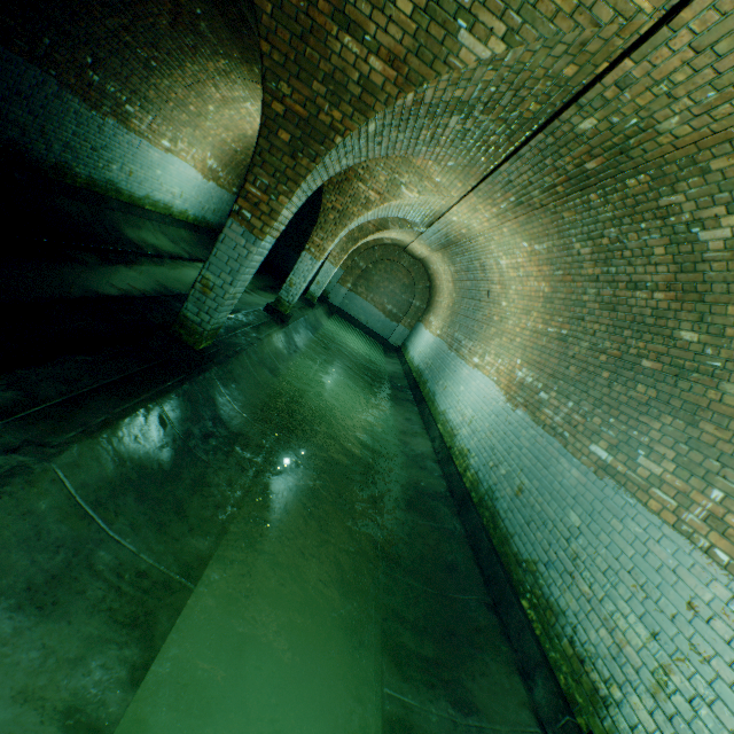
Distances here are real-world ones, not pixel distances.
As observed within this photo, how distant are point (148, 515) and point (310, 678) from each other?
172cm

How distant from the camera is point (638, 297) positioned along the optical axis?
4184 mm

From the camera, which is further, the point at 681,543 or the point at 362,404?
the point at 362,404

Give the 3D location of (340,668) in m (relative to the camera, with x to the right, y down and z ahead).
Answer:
(-0.21, 2.40, 2.92)

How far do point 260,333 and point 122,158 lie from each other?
5.50 m

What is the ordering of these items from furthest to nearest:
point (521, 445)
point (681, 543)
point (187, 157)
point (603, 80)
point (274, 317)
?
point (187, 157)
point (274, 317)
point (521, 445)
point (681, 543)
point (603, 80)

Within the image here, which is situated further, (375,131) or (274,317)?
(274,317)

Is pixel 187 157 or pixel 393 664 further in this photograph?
pixel 187 157

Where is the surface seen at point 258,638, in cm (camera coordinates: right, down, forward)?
(-81, 202, 274)

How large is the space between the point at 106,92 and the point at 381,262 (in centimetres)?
1311

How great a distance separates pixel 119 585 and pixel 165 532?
52 cm

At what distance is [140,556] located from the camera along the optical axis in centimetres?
257

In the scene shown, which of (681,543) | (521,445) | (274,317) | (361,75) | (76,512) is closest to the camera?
(76,512)

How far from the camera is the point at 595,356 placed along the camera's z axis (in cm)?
493

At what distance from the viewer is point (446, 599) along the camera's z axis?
13.4ft

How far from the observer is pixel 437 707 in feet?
9.66

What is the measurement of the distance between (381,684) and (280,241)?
18677mm

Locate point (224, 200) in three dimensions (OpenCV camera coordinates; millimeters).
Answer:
(-5486, -6412, 14102)

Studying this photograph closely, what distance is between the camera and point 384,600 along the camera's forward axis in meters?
3.67

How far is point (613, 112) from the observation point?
2.88 m

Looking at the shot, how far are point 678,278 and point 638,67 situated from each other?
6.71 feet

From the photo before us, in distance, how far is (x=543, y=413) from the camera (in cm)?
552

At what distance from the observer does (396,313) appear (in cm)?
1950
